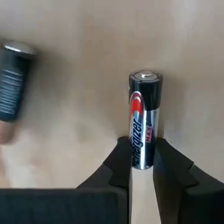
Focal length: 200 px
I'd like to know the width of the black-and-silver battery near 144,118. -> Around 13 mm across.
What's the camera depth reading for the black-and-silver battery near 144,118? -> Its depth is about 89 mm.
